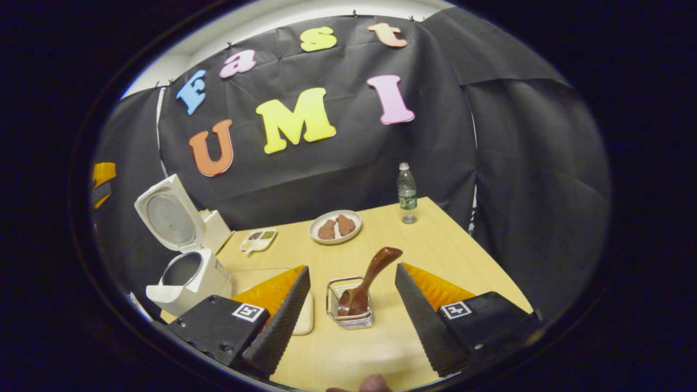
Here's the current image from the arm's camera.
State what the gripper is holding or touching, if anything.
Nothing; its jaws are open.
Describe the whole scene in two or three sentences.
A fisheye view shows a light wooden table with a white appliance with its lid open, a divided dish, a plate of brown food, a plastic bottle, and a brown spoon resting in a metal wire holder. Behind the table hangs black fabric decorated with colourful letters reading "Fast UMI". Two black and orange gripper fingers reach in from the bottom of the view.
Which of the brown wooden spoon at (370, 277) or the small divided dish at (259, 239) is the shorter distance from the camera?
the brown wooden spoon
Which is nearer to the camera, would you say: the light wooden bench at (435, 239) or the surface at (356, 78)?
the light wooden bench at (435, 239)
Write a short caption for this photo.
Open gripper over a table of kitchen items
